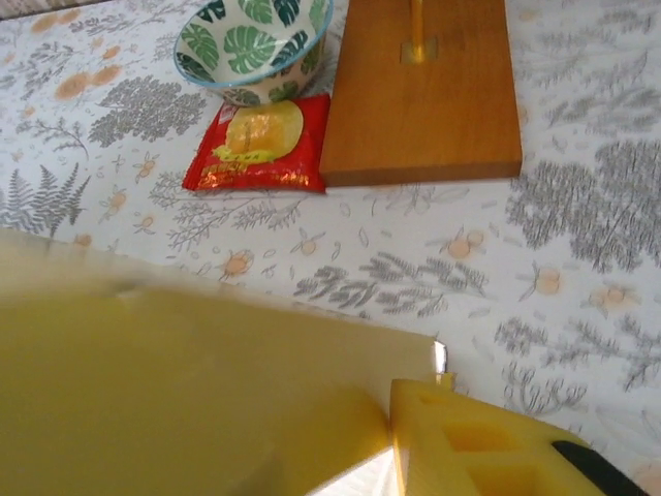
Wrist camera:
Prompt: From the camera's view, which way, left or right, would the small red packet at 264,147 need to slide to meet the gripper? Answer in JSON.
Response: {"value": "right"}

Prompt: Fill the blank with right or left so the sentence is incorrect for the camera view: 'The gripper is not to the ___ of the small red packet at 264,147.'
Answer in JSON.
Response: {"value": "right"}

